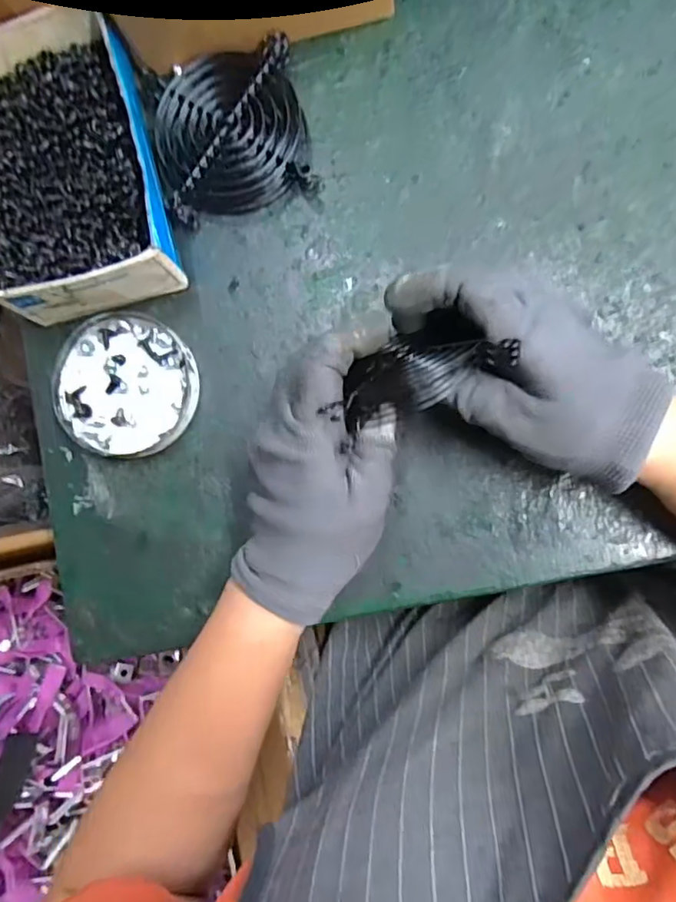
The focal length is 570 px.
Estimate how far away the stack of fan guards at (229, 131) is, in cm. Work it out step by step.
Opposite edges: (208, 55), (253, 212)
True span ≈ 9.8 cm
Span in the image = sqrt((253 - 208)^2 + (212 - 55)^2) = 163 px
Distance = focal length * true span / span in the image = 570 * 9.8 / 163 = 34.3 cm
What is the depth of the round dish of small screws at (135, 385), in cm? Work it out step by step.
Opposite edges: (51, 385), (200, 385)
True span ≈ 9.1 cm
Span in the image = 200 - 51 = 149 px
Distance = focal length * true span / span in the image = 570 * 9.1 / 149 = 34.8 cm
